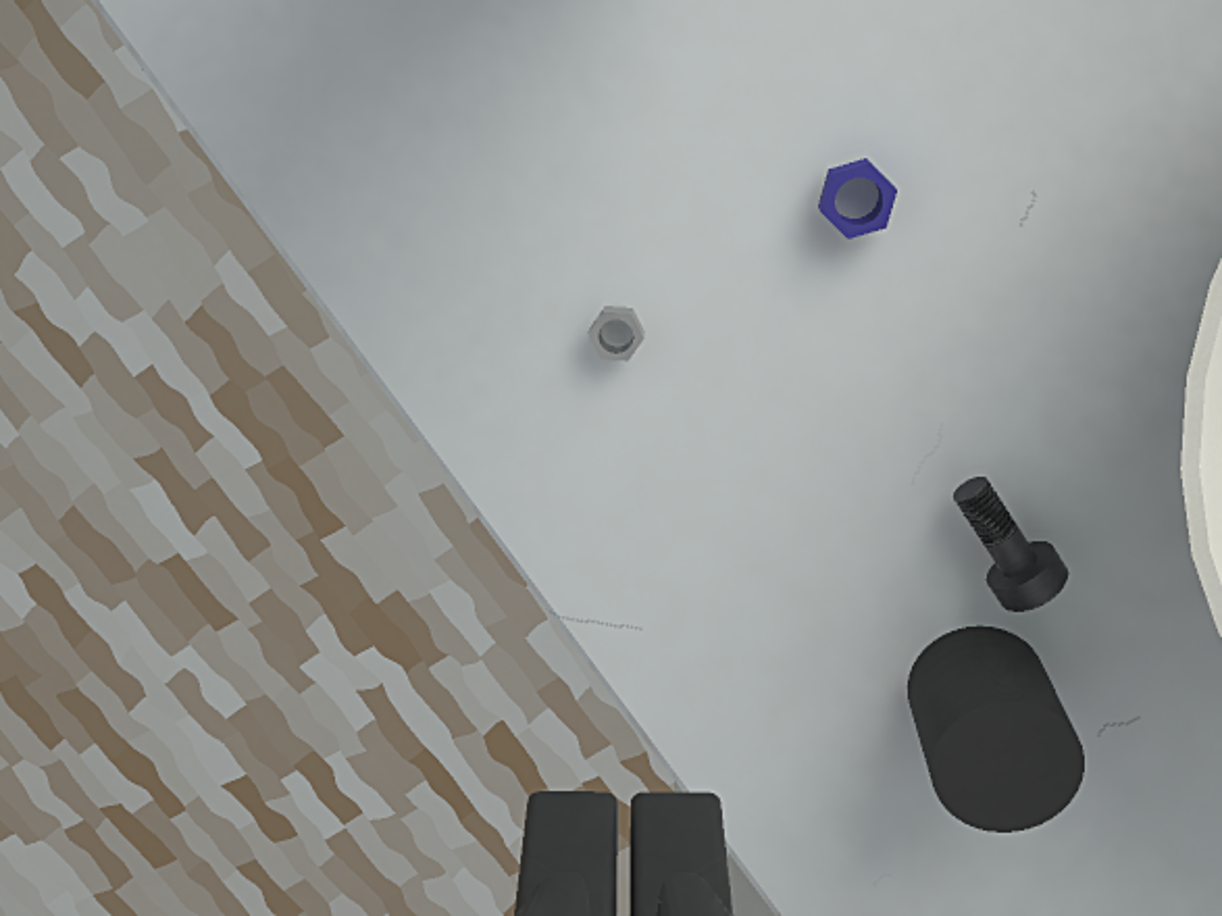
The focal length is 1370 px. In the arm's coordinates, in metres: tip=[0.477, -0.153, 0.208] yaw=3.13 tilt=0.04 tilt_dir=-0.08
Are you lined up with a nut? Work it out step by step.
Nut: at (608, 348)
Going straight down, the gripper lands at: (664, 320)
Gap right in the picture ≈ -0.011 m
Gap up in the picture ≈ -0.005 m
Picture right, in the arm's axes = (cos(yaw), sin(yaw)) = (cos(3.13), sin(3.13)) = (-1.000, 0.012)
Picture up, in the arm's axes = (-sin(yaw), cos(yaw)) = (-0.012, -1.000)
Move = gap right × picture right + gap up × picture up = -0.011 × (-1.000, 0.012) + (-0.005) × (-0.012, -1.000) = (0.011, 0.005) m
Goal = tip + move = (0.477, -0.153) + (0.011, 0.005) = (0.488, -0.148) m
Length of the move = √(0.011² + 0.005²) = 0.012 m
Lined up (within 0.02 m)? 0.012 < 0.02, so yes
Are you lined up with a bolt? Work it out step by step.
Bolt: at (1010, 550)
Going straight down, the gripper lands at: (664, 320)
Gap right in the picture ≈ 0.071 m
Gap up in the picture ≈ -0.044 m
Picture right, in the arm's axes = (cos(yaw), sin(yaw)) = (cos(3.13), sin(3.13)) = (-1.000, 0.012)
Picture up, in the arm's axes = (-sin(yaw), cos(yaw)) = (-0.012, -1.000)
Move = gap right × picture right + gap up × picture up = 0.071 × (-1.000, 0.012) + (-0.044) × (-0.012, -1.000) = (-0.070, 0.045) m
Goal = tip + move = (0.477, -0.153) + (-0.070, 0.045) = (0.407, -0.108) m
Length of the move = √((-0.070)² + 0.045²) = 0.083 m
Lined up (within 0.02 m)? 0.083 ≥ 0.02, so no
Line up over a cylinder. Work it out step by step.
Cylinder: at (994, 731)
Going straight down, the gripper lands at: (664, 320)
Gap right in the picture ≈ 0.066 m
Gap up in the picture ≈ -0.073 m
Picture right, in the arm's axes = (cos(yaw), sin(yaw)) = (cos(3.13), sin(3.13)) = (-1.000, 0.012)
Picture up, in the arm's axes = (-sin(yaw), cos(yaw)) = (-0.012, -1.000)
Move = gap right × picture right + gap up × picture up = 0.066 × (-1.000, 0.012) + (-0.073) × (-0.012, -1.000) = (-0.065, 0.074) m
Goal = tip + move = (0.477, -0.153) + (-0.065, 0.074) = (0.412, -0.079) m
Length of the move = √((-0.065)² + 0.074²) = 0.098 m
Lined up before moving (within 0.02 m)? 0.098 ≥ 0.02, so no
